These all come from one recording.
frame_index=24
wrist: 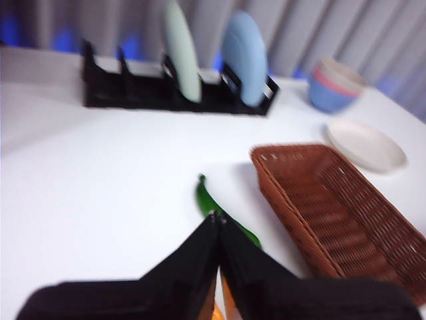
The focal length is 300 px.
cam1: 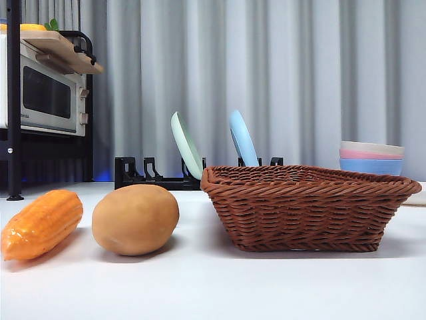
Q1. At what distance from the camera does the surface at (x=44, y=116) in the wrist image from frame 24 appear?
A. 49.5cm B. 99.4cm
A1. A

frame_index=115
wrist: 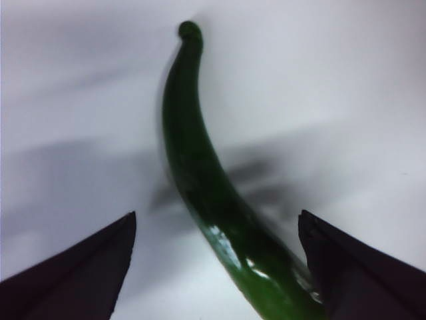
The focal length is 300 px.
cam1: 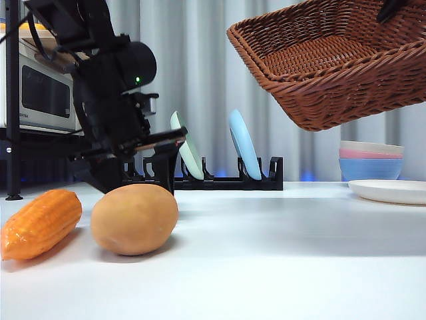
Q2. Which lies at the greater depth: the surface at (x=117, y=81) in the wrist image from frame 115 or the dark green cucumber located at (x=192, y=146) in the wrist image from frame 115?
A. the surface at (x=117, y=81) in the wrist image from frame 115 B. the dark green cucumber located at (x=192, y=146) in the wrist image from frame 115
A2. A

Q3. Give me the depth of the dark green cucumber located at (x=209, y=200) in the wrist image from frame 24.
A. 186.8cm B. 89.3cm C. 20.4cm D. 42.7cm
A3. D

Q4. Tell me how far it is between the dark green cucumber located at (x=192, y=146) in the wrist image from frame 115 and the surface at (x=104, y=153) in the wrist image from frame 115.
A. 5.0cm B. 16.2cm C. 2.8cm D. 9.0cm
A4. A

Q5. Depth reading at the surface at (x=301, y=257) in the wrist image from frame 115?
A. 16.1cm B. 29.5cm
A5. A

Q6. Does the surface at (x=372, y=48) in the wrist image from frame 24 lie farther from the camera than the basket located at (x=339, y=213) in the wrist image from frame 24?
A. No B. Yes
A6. B

